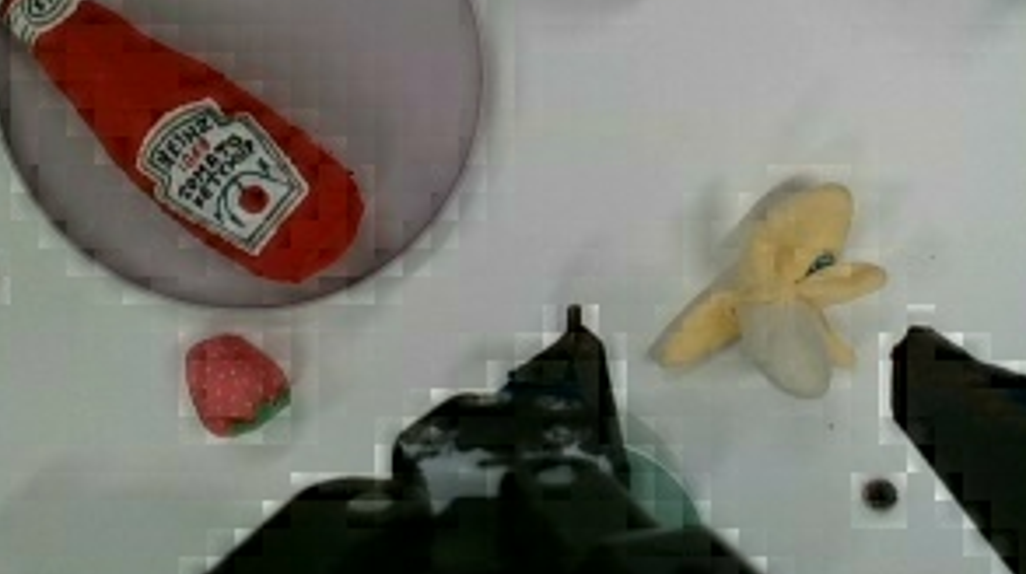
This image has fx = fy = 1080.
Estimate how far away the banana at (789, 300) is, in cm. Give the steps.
Real span ~ 7.6 cm
Endpoints: (730, 259), (845, 340)
Span in pixels = sqrt((845 - 730)**2 + (340 - 259)**2) = 141 px
Distance = focal length * real span / span in pixels = 1080 * 7.6 / 141 = 58.2 cm
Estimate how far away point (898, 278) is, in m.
0.582
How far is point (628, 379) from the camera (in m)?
0.575
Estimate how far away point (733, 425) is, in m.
0.576
